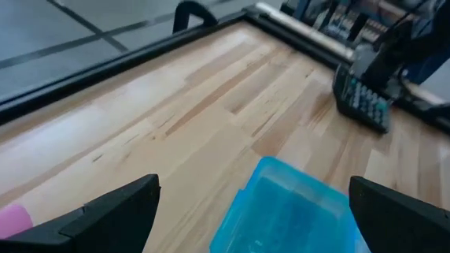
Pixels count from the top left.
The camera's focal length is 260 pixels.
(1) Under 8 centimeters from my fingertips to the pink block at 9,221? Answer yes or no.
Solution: no
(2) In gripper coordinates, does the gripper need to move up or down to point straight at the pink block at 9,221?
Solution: down
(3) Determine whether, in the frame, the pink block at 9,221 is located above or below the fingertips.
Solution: below
